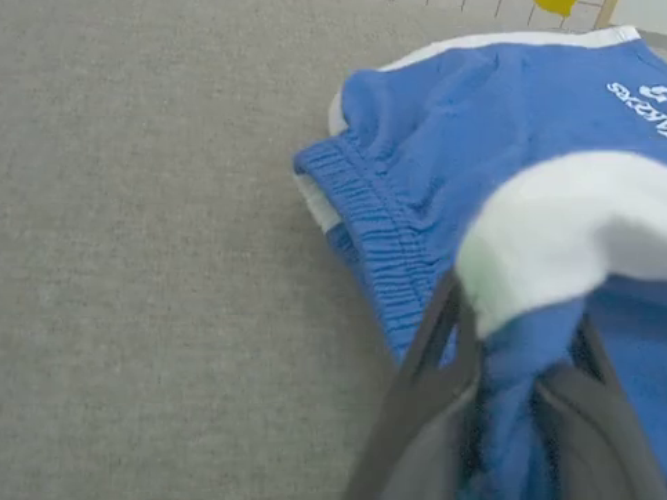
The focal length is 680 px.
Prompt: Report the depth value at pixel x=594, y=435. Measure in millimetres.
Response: About 74 millimetres.

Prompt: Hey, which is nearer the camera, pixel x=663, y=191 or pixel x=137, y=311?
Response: Pixel x=663, y=191.

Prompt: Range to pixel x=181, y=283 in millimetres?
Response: About 222 millimetres.

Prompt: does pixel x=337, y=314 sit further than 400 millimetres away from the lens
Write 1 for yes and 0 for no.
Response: 0

